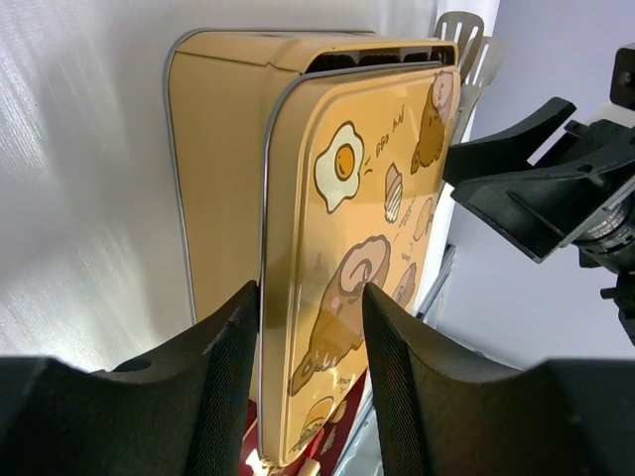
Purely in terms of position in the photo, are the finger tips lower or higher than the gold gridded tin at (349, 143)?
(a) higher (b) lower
(b)
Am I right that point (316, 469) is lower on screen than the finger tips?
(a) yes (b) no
(a)
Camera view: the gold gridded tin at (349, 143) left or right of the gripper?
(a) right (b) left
(a)
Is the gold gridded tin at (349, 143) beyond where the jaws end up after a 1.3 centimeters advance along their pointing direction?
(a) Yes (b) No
(a)
